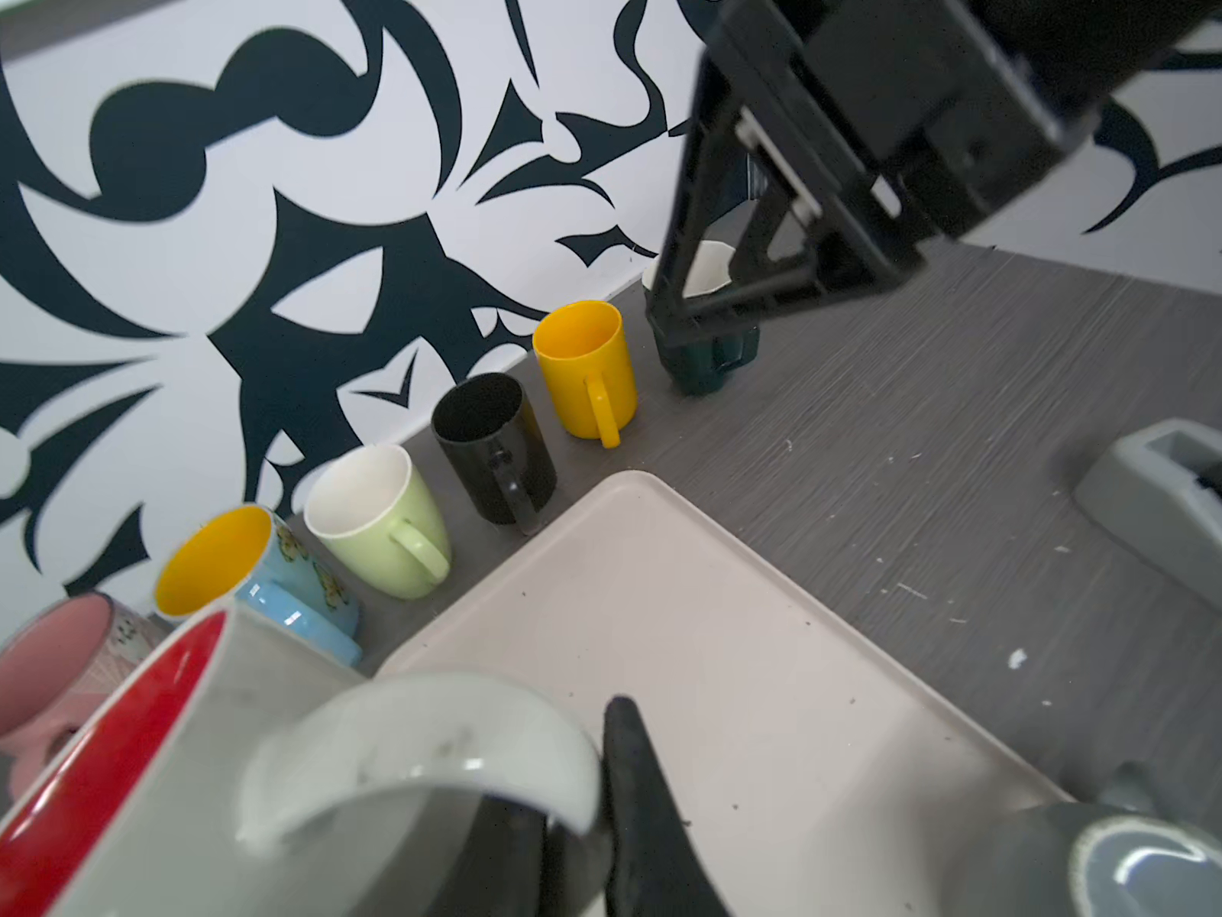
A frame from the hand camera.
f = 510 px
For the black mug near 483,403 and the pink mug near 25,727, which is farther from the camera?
The black mug.
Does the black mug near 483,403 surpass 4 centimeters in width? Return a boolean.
True
